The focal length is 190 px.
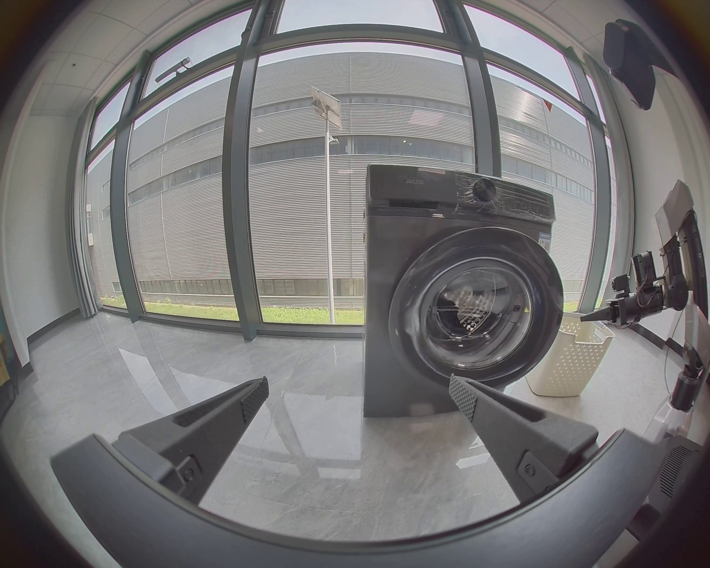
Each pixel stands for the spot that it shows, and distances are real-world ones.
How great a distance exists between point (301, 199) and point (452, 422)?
1290 mm

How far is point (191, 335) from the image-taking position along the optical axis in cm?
112.3

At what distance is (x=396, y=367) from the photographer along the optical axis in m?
0.55

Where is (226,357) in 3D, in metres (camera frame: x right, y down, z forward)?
(-0.742, 0.430, 0.949)

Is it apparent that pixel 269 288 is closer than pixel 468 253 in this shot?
No

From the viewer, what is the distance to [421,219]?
42.0cm

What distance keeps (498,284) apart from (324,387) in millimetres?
790

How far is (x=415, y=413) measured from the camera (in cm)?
61.7

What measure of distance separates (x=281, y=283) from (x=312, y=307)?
0.817 feet

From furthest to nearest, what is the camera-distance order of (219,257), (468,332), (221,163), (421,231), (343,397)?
(219,257)
(221,163)
(343,397)
(468,332)
(421,231)

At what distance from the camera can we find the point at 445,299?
1.632 ft

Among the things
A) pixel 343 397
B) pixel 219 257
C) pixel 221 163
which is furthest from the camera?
pixel 219 257

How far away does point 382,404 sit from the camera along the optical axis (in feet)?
1.97

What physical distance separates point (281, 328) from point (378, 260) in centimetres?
99.2

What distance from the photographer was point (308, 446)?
521 millimetres

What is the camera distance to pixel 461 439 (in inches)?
19.94

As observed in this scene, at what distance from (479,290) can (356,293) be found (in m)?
0.77

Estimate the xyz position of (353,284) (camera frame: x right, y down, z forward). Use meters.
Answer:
(-0.003, 0.007, 1.158)

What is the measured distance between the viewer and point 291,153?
37.12 inches

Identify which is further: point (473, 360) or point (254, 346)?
point (254, 346)

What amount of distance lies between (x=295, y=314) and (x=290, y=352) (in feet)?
0.88

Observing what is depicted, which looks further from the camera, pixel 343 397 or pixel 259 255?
pixel 259 255

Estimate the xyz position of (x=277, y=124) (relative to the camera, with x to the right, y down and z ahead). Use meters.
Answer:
(-0.456, -0.943, 0.886)
